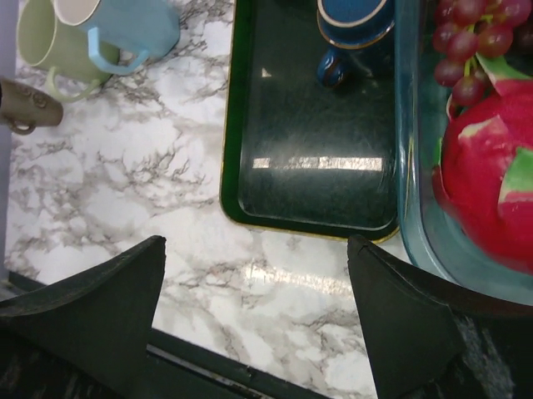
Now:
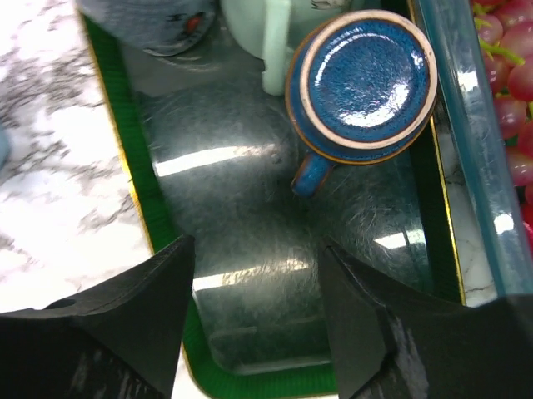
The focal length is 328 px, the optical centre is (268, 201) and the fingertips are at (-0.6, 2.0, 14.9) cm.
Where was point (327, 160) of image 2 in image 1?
[335, 48]
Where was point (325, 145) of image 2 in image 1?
[330, 34]
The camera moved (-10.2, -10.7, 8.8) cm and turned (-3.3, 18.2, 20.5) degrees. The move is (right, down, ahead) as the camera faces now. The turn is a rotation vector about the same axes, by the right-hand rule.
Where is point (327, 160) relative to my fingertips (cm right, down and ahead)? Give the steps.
Match in image 1: (335, 48)
Lens distortion: small
Corrected for the turn = (335, 48) rotated by (3.3, -18.2, -20.5) degrees = (168, 27)
Parallax in x = 168 - 327 = -159 px
Pixels from centre = 168 - 268 = -100 px
Depth = (focal length × move right - pixels from centre × move ahead) / parallax = (328 × (-10.2) - (-100) × 8.8) / (-159) = (-3345.6 - (-880)) / (-159) = -2465.6 / (-159) = 15.5 cm
Right of the camera = (x - centre x) × depth / focal length = (327 - 268) × 15.5 / 328 = 2.8 cm
Down from the camera = (y - centre y) × depth / focal length = (160 - 201) × 15.5 / 328 = -1.9 cm
From the fingertips = (right, down, depth) - fingertips = (2.8, -1.9, 15.5) - (-0.6, 2.0, 14.9) = (3.4, -3.9, 0.6) cm
Between the fingers? no
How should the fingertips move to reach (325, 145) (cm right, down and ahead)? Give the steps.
Match in image 1: (330, 34)
Lens distortion: small
Corrected for the turn = (330, 34) rotated by (3.3, -18.2, -20.5) degrees = (158, 13)
Parallax in x = 158 - 325 = -167 px
Pixels from centre = 158 - 268 = -110 px
Depth = (focal length × move right - pixels from centre × move ahead) / parallax = (328 × (-10.2) - (-110) × 8.8) / (-167) = (-3345.6 - (-968)) / (-167) = -2377.6 / (-167) = 14.2 cm
Right of the camera = (x - centre x) × depth / focal length = (325 - 268) × 14.2 / 328 = 2.5 cm
Down from the camera = (y - centre y) × depth / focal length = (145 - 201) × 14.2 / 328 = -2.4 cm
From the fingertips = (right, down, depth) - fingertips = (2.5, -2.4, 14.2) - (-0.6, 2.0, 14.9) = (3.1, -4.4, -0.7) cm
Between the fingers? no
